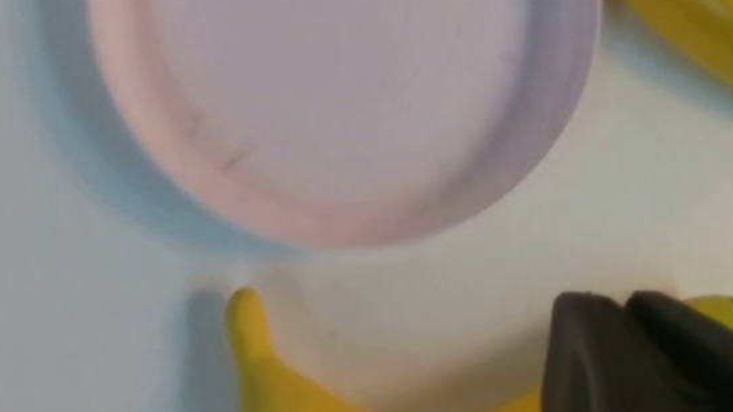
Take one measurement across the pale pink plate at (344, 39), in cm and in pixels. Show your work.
True size ≈ 18.4 cm
Edges: (96, 49), (593, 49)
Size in pixels = 593 - 96 = 497 px
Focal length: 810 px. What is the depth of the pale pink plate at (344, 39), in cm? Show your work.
Depth = focal length · true size / size in pixels = 810 · 18.4 / 497 = 30.0 cm
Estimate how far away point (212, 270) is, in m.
0.287
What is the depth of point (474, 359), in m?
0.290
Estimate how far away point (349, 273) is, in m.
0.293
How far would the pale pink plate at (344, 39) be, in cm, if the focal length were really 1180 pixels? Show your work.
Depth = focal length · true size / size in pixels = 1180 · 18.4 / 497 = 43.7 cm
